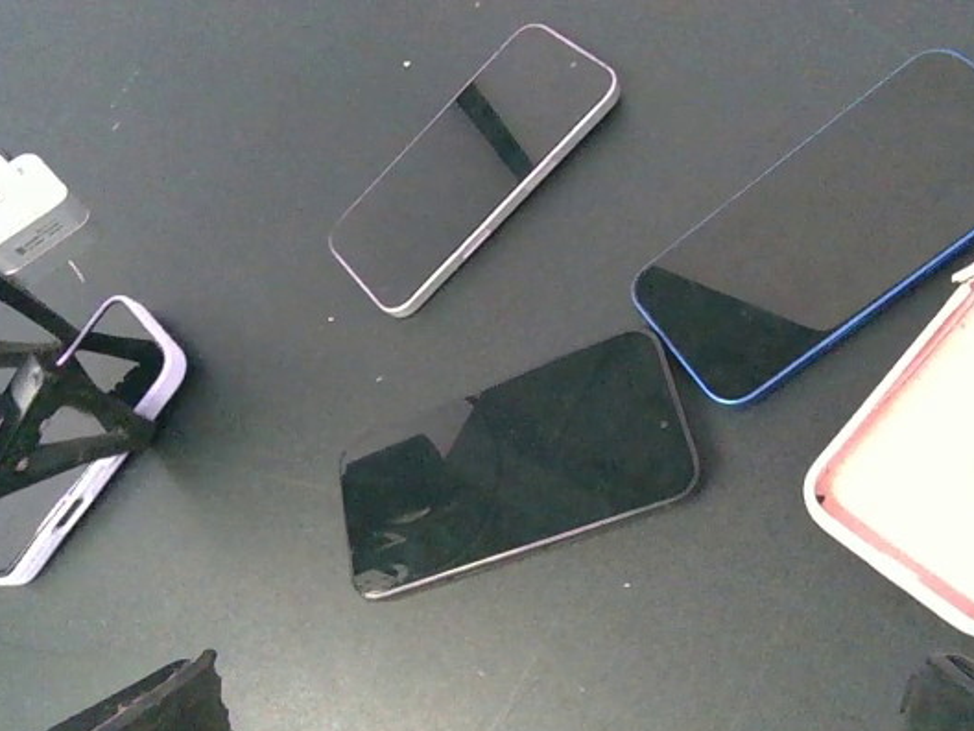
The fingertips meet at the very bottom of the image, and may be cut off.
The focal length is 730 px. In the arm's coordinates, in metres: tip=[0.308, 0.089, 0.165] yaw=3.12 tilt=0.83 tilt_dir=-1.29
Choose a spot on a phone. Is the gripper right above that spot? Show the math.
Phone: pixel (543, 91)
Where the gripper would land: (716, 694)
Error right in the image ≈ -0.058 m
Error up in the image ≈ 0.260 m
Image right, in the arm's axes = (cos(yaw), sin(yaw)) = (cos(3.12), sin(3.12)) = (-1.000, 0.022)
Image up, in the arm's axes = (-sin(yaw), cos(yaw)) = (-0.022, -1.000)
Move = error right * image right + error up * image up = -0.058 * (-1.000, 0.022) + 0.260 * (-0.022, -1.000) = (0.052, -0.261) m
Target = tip + move = (0.308, 0.089) + (0.052, -0.261) = (0.360, -0.172) m
Length of the move = sqrt(0.052^2 + (-0.261)^2) = 0.266 m
Lined up (within 0.02 m)? 0.266 >= 0.02, so no
